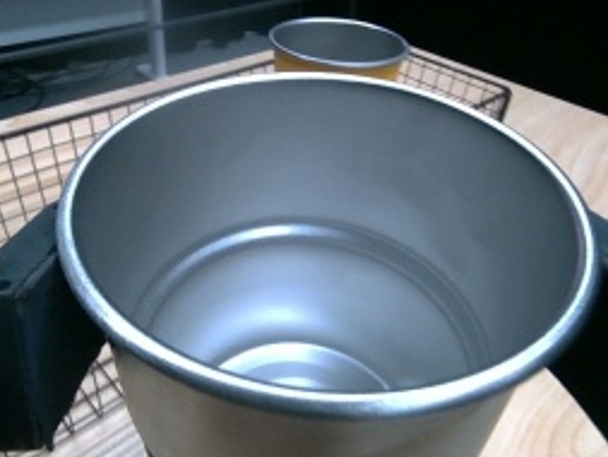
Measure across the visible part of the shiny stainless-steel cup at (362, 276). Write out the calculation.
Physical size ≈ 6.4 cm
Opposite edges: (70, 276), (594, 276)
Apparent size = 594 - 70 = 524 px
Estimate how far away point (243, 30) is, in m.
2.528
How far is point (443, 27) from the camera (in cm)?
130.6
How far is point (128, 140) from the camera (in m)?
0.085
